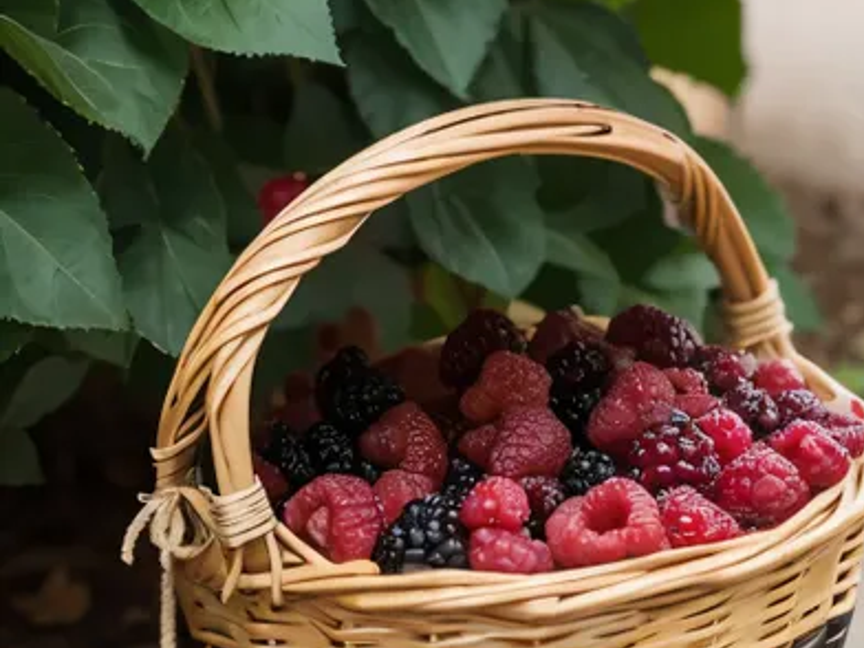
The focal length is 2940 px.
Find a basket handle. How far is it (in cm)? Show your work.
Position in the image: (380, 186)
Edge pixels: (186, 344), (702, 159)
Size in the image = √((702 − 186)² + (344 − 159)²) = 548 px
Physical size ≈ 12.0 cm
Distance = focal length × physical size / size in the image = 2940 × 12.0 / 548 = 64.4 cm
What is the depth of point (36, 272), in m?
0.65
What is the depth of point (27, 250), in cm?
64.9
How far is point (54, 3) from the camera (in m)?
0.67
